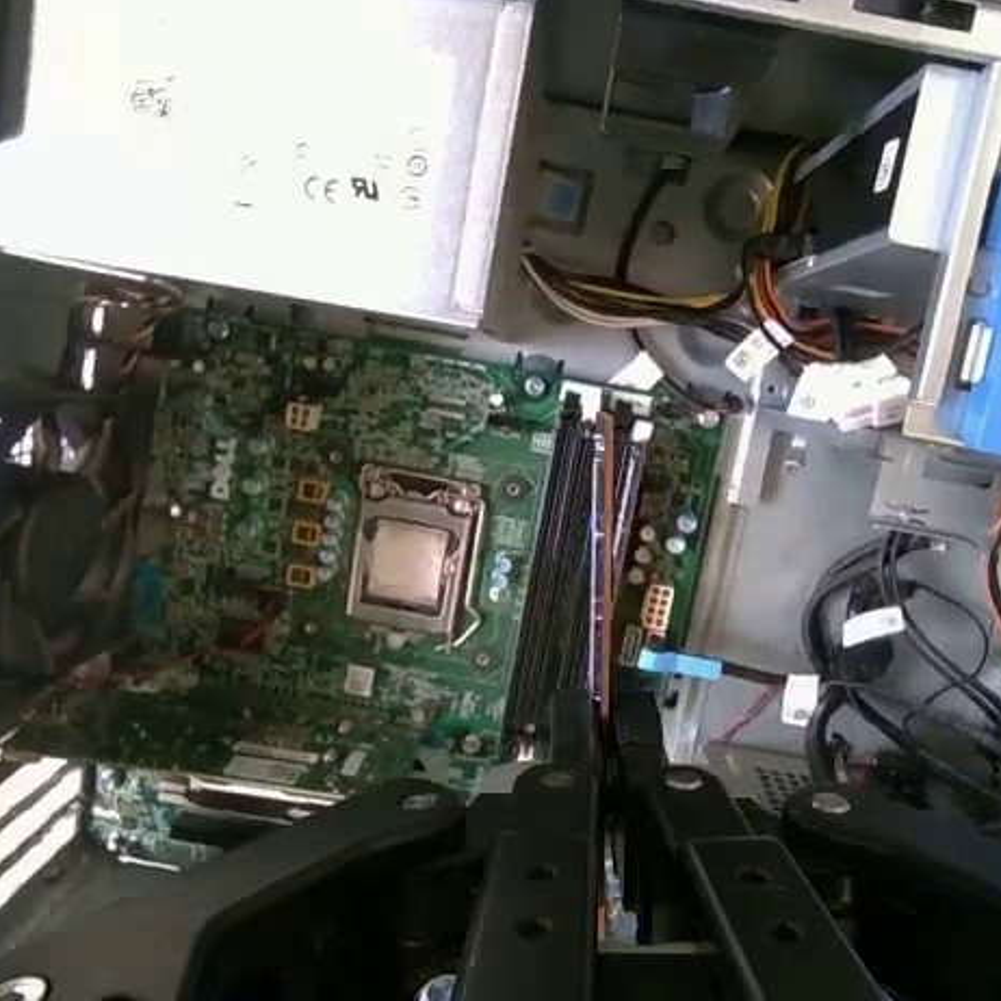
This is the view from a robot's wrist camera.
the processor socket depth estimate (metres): 0.358
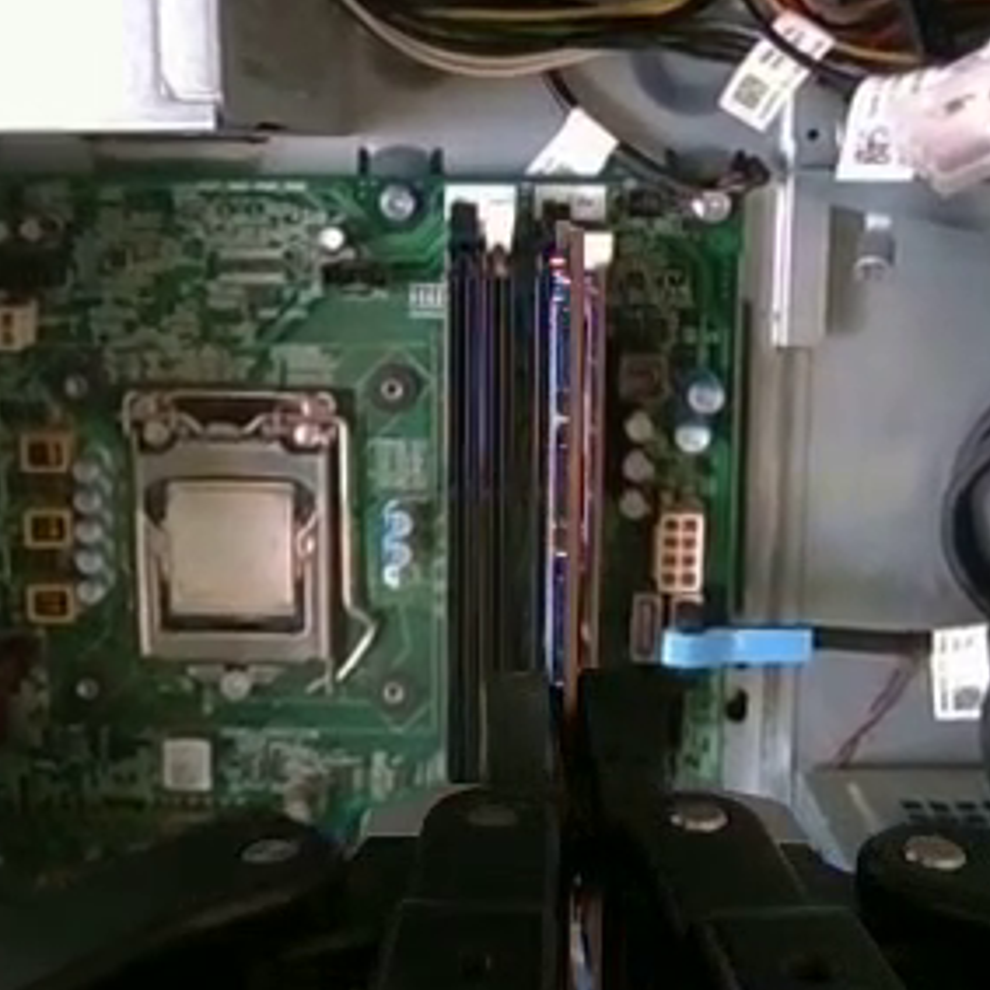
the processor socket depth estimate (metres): 0.327
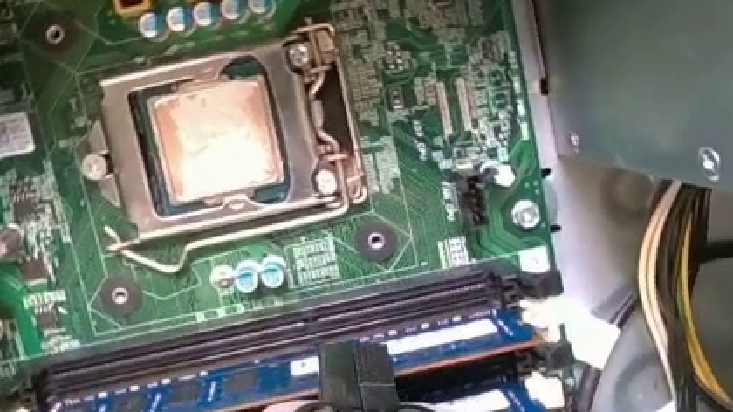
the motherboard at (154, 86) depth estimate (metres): 0.188
